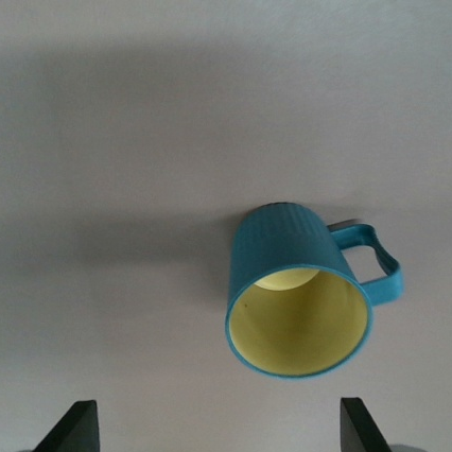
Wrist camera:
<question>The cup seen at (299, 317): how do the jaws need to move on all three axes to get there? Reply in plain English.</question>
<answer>4.9 cm right, 0.2 cm up and 12.7 cm forward in the gripper frame.</answer>
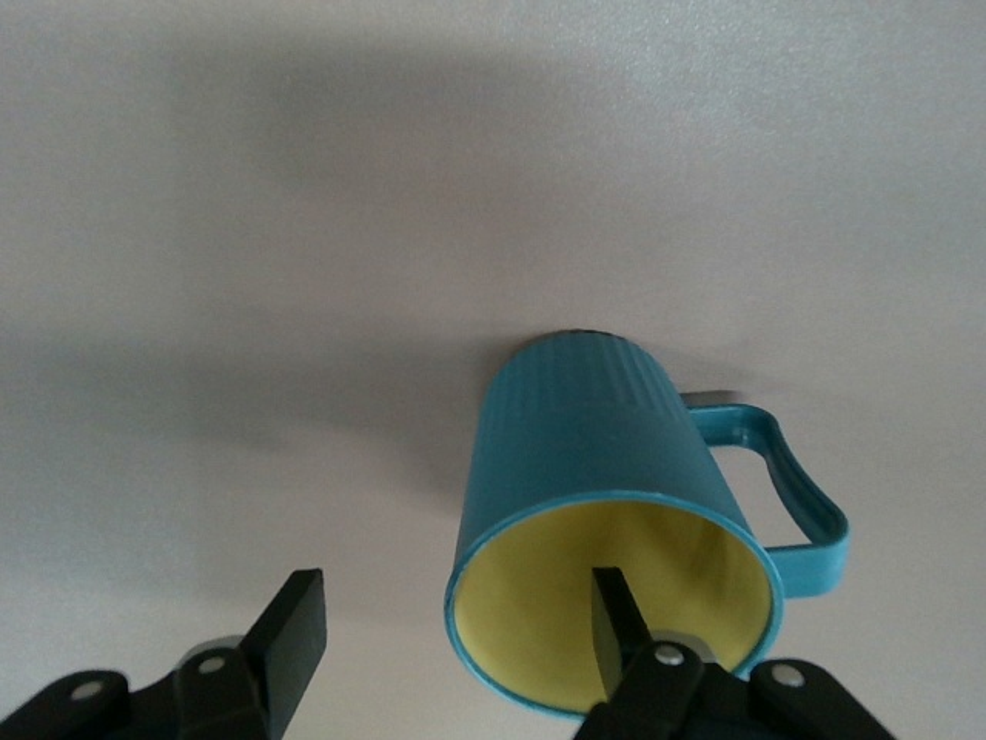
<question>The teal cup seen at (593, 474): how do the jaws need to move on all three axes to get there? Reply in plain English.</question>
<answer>3.2 cm right, 4.1 cm up and 2.7 cm back in the gripper frame.</answer>
